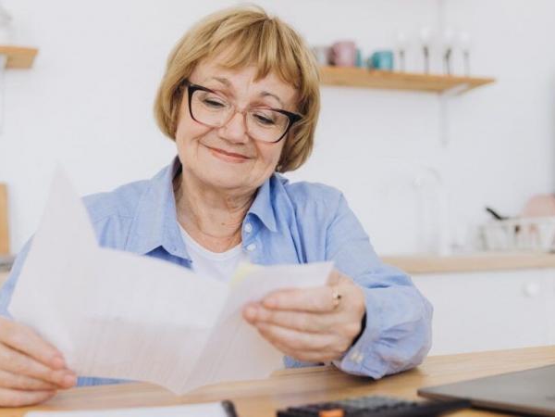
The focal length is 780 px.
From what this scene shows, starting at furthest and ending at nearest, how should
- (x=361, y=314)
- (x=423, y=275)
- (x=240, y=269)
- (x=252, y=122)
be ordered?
(x=423, y=275) > (x=252, y=122) > (x=361, y=314) > (x=240, y=269)

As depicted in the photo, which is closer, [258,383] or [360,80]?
[258,383]

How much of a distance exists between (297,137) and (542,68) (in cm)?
214

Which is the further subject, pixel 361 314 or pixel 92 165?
pixel 92 165

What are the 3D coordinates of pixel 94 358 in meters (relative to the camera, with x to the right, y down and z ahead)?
(-0.19, 0.15, 0.80)

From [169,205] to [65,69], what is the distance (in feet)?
4.53

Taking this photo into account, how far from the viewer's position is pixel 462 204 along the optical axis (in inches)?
122

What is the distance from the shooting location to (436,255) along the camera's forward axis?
2.77m

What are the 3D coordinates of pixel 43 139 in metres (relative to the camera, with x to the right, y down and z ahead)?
(-0.74, -0.22, 2.50)

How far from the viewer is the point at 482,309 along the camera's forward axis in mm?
2465

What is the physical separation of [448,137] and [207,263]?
6.24 feet

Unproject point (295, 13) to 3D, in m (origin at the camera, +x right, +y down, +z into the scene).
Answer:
(0.07, -0.71, 2.85)

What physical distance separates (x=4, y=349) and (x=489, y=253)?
214cm

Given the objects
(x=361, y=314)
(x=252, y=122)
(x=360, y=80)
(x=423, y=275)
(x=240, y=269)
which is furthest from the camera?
(x=360, y=80)

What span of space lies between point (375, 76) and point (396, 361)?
1891mm

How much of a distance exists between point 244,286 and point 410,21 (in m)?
2.51

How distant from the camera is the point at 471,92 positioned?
3126 mm

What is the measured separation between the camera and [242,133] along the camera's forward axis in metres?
1.30

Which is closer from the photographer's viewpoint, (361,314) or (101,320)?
(101,320)

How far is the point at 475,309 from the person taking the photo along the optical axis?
2.46 m

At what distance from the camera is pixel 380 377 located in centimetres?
101

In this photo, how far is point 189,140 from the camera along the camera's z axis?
134 centimetres

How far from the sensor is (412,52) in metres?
3.04
